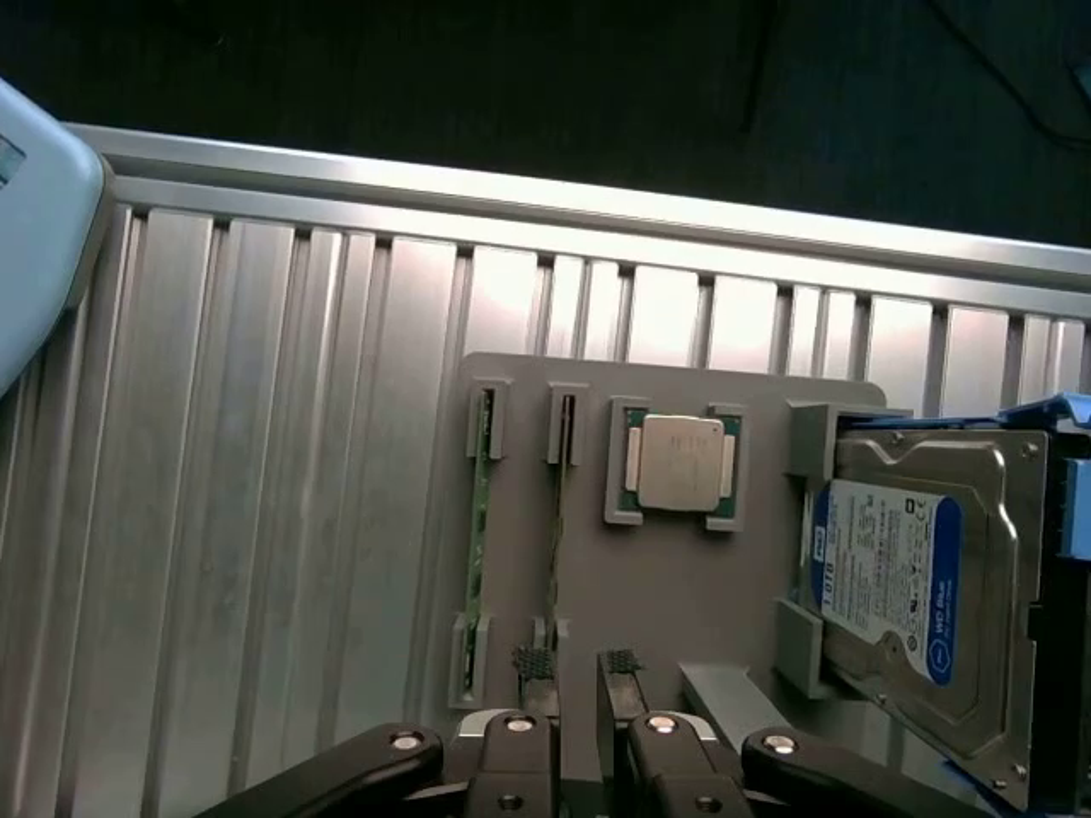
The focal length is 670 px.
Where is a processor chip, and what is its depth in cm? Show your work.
Position in the image: (679, 478)
Edges: (681, 510), (686, 417)
Apparent span = √((686 − 681)² + (510 − 417)²) = 93 px
Physical span ≈ 4.3 cm
Depth = focal length × physical span ÷ apparent span = 670 × 4.3 ÷ 93 = 31.0 cm
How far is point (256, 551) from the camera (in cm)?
31.9
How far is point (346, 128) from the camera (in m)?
1.161
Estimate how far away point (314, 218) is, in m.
0.324
